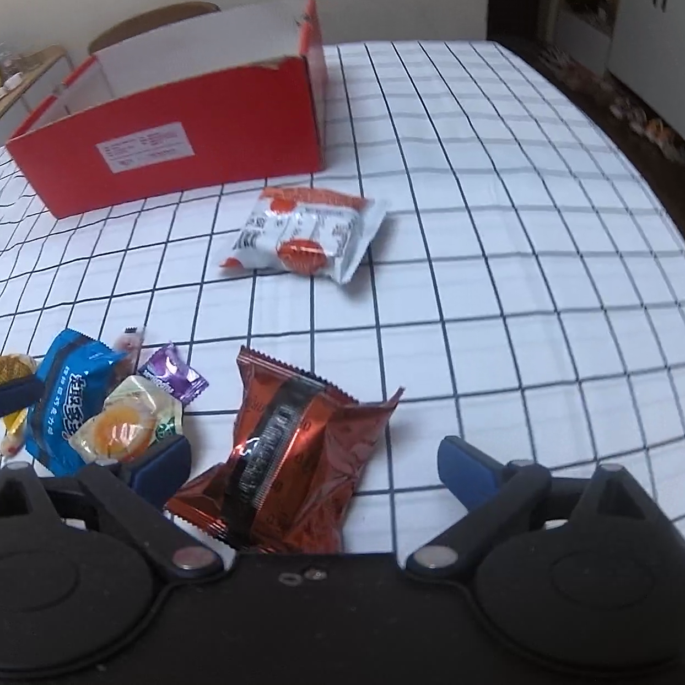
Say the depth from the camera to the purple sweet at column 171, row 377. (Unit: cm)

Around 23.6 cm.

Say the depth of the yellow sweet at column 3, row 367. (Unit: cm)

Around 21.5 cm.

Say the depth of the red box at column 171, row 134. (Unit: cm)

Around 27.2 cm.

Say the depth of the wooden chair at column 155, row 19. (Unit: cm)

Around 80.1 cm.

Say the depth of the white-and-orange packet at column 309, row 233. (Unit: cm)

Around 24.3 cm.

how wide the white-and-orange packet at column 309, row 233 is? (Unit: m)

0.082 m, roughly.

